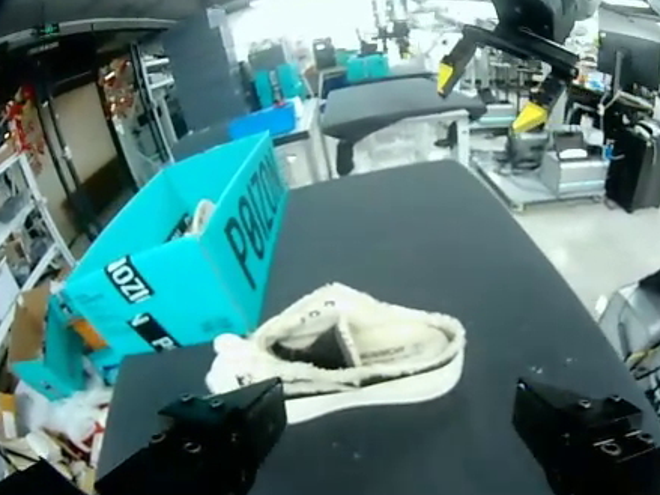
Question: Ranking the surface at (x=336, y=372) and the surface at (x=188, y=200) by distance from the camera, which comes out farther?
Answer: surface at (x=188, y=200)

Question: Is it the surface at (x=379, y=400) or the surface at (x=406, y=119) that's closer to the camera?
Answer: surface at (x=379, y=400)

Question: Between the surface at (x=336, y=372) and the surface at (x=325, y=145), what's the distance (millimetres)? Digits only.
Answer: 1290

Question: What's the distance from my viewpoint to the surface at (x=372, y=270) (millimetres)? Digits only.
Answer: 441

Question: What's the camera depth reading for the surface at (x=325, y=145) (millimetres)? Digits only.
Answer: 1391

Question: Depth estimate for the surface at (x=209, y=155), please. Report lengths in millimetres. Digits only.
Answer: 654

